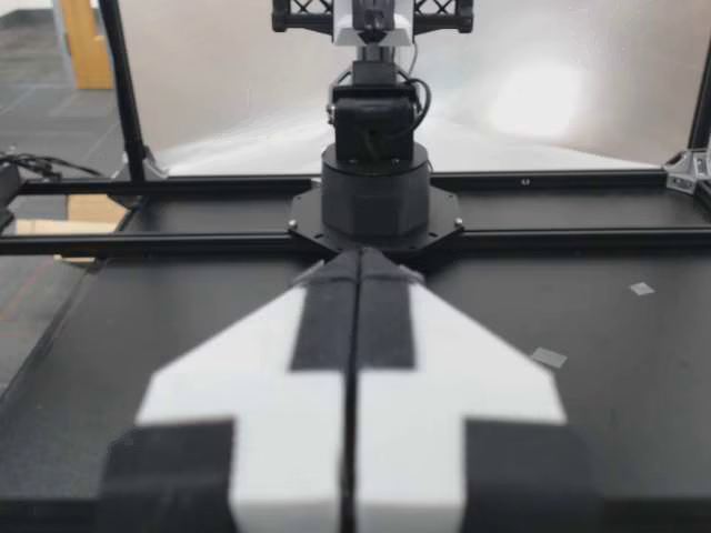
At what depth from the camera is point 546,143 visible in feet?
3.912

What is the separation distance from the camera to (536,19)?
3.592 ft

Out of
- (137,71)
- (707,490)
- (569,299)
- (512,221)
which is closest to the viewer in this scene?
(707,490)

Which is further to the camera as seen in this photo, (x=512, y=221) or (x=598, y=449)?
(x=512, y=221)

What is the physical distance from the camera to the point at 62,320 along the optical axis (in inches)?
27.91

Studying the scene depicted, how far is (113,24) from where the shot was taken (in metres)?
0.923

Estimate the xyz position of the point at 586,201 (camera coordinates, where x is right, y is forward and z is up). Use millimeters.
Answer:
(314, 950, 101)

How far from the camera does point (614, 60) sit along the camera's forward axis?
3.617 ft

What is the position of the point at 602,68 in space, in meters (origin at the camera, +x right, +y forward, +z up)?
(0.394, 1.112, 0.329)

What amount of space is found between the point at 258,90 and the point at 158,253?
418 mm

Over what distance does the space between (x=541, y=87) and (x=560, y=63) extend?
4.6 cm

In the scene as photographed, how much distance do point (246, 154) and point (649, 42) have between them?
2.146 ft

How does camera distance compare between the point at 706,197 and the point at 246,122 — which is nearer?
the point at 706,197

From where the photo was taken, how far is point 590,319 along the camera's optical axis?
0.691m

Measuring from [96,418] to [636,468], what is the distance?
1.377ft

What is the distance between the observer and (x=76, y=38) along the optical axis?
390.2 cm

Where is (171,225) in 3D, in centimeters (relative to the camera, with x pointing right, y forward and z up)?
(-23.2, 91.0, 6.6)

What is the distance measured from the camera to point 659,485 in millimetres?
502

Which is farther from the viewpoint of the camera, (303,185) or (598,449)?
(303,185)

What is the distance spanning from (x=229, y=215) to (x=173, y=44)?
1.074 ft

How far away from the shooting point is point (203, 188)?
1.006 metres

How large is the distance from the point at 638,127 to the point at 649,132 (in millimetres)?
20

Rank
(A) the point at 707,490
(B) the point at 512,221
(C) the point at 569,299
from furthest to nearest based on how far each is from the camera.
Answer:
(B) the point at 512,221
(C) the point at 569,299
(A) the point at 707,490
